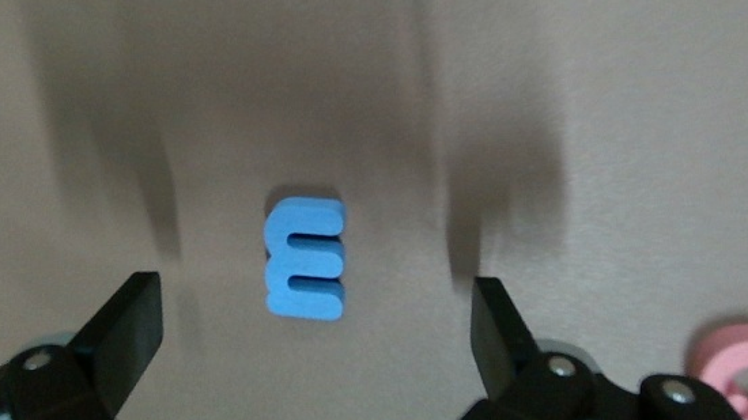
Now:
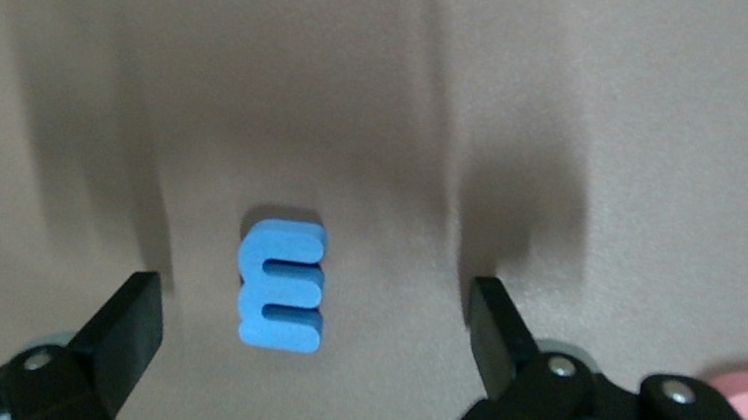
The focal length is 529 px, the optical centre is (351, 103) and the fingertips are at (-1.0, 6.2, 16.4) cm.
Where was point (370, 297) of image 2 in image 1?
[387, 266]
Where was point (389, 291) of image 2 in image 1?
[406, 260]
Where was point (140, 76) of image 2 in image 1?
[155, 61]
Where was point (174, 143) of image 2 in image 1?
[200, 128]
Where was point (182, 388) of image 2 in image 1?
[215, 358]
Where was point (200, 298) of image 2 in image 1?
[229, 273]
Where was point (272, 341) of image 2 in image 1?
[298, 311]
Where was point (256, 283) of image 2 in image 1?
[281, 256]
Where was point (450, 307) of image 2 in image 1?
[463, 275]
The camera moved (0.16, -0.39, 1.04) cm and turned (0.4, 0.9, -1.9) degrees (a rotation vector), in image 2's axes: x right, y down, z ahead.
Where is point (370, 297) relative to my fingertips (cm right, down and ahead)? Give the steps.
Match in image 1: (387, 266)
Lens distortion: small
Without the rotation = (387, 266) rotated by (-0.4, -0.9, 1.9) degrees = (373, 271)
Parallax in y = 271 - 297 = -26 px
Pixels from centre = 271 - 103 = 168 px
Depth = (focal length × move down - pixels from centre × move ahead) / parallax = (529 × (-0.39) - 168 × 1.04) / (-26) = (-206.31 - 174.72) / (-26) = -381.03 / (-26) = 14.7 cm
Right of the camera = (x - centre x) × depth / focal length = (370 - 351) × 14.7 / 529 = 0.5 cm
Down from the camera = (y - centre y) × depth / focal length = (297 - 103) × 14.7 / 529 = 5.4 cm
From the fingertips = (right, down, depth) - fingertips = (0.5, 5.4, 14.7) - (-1.0, 6.2, 16.4) = (1.5, -0.8, -1.7) cm
Between the fingers? yes
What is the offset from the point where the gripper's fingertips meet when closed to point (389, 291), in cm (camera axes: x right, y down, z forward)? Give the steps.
Match in image 1: (406, 260)
Lens distortion: small
Without the rotation = (406, 260) rotated by (-0.4, -0.9, 1.9) degrees = (392, 265)
Parallax in y = 265 - 291 = -26 px
Pixels from centre = 265 - 103 = 162 px
Depth = (focal length × move down - pixels from centre × move ahead) / parallax = (529 × (-0.39) - 162 × 1.04) / (-26) = (-206.31 - 168.48) / (-26) = -374.79 / (-26) = 14.4 cm
Right of the camera = (x - centre x) × depth / focal length = (389 - 351) × 14.4 / 529 = 1.0 cm
Down from the camera = (y - centre y) × depth / focal length = (291 - 103) × 14.4 / 529 = 5.1 cm
From the fingertips = (right, down, depth) - fingertips = (1.0, 5.1, 14.4) - (-1.0, 6.2, 16.4) = (2.0, -1.1, -2.0) cm
Between the fingers? maybe
